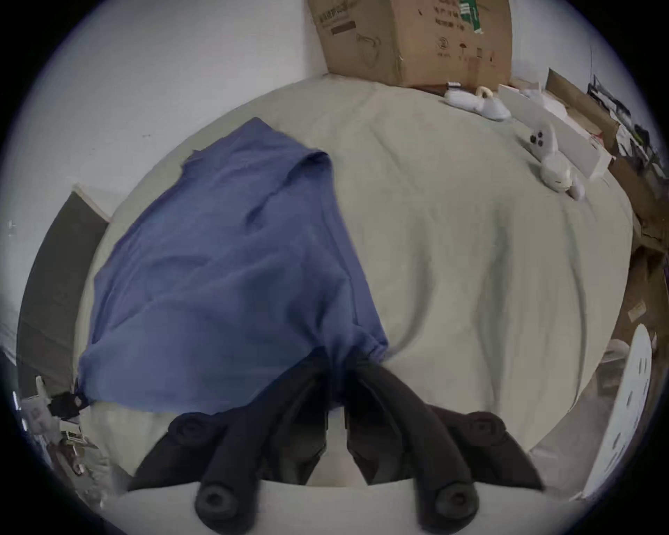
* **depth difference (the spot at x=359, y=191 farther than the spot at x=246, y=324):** 4.4 cm.
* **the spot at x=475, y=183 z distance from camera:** 14.8 cm.
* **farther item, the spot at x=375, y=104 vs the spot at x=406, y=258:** The spot at x=375, y=104.
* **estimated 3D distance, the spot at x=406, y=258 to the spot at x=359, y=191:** 7.8 cm.
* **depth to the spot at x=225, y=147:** 26.0 cm.
